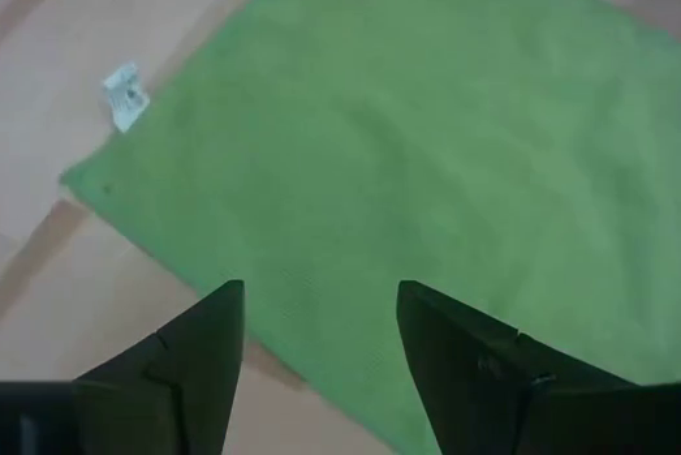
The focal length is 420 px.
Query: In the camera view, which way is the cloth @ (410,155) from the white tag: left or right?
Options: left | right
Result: right
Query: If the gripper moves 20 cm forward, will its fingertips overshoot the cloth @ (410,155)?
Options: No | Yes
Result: Yes
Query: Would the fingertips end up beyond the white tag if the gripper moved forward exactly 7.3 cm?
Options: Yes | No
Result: No
